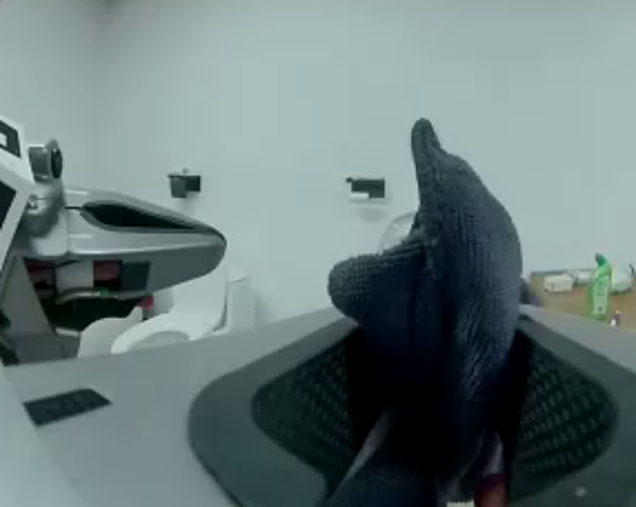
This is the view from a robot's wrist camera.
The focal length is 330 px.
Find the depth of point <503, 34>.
about 113.8 cm
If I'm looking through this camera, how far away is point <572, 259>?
about 129.5 cm
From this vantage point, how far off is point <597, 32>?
about 93.6 cm
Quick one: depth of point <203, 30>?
about 181.2 cm
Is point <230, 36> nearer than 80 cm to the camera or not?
no
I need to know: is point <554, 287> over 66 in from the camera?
no
